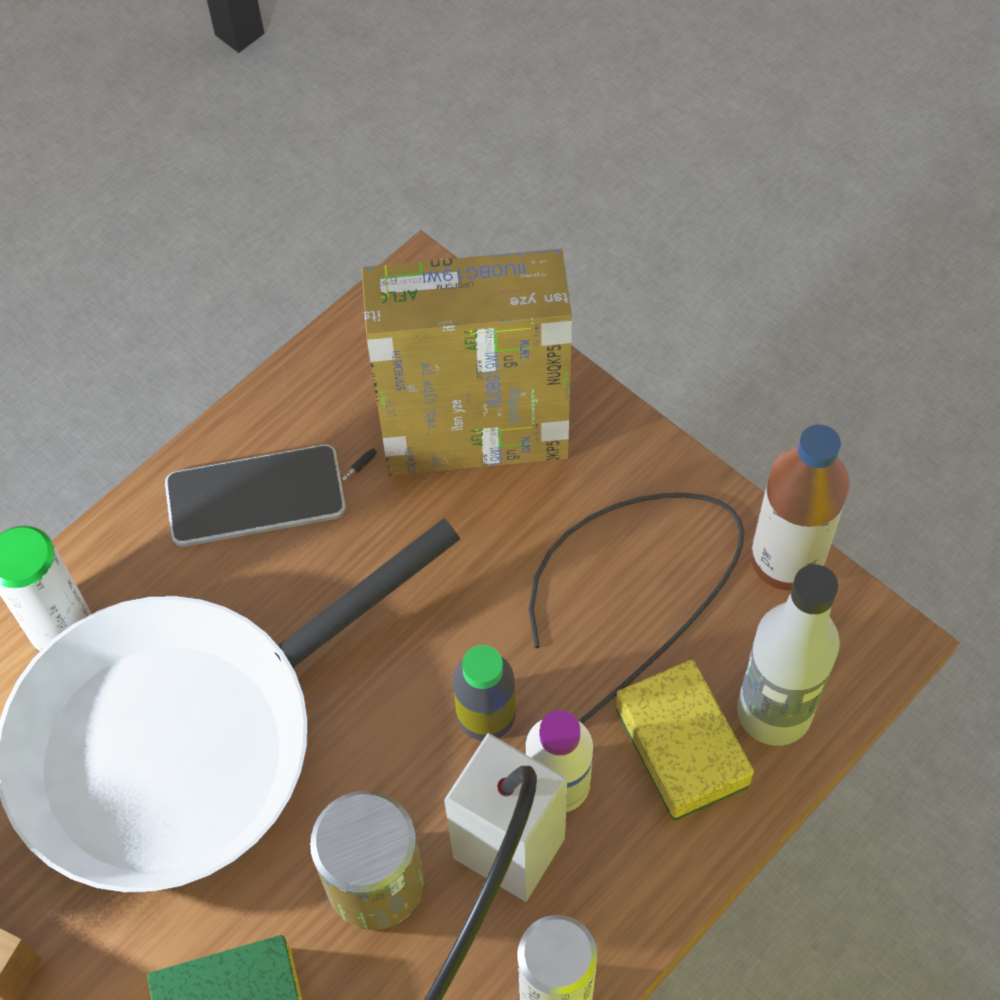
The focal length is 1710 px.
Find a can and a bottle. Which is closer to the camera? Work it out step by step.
Can: at (557, 960), depth ≈ 113.5 cm
Bottle: at (484, 693), depth ≈ 128.2 cm
Depths: 113.5 < 128.2
Closer: can
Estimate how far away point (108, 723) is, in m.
1.361
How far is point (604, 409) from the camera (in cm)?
149.6
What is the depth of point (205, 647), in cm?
138.6
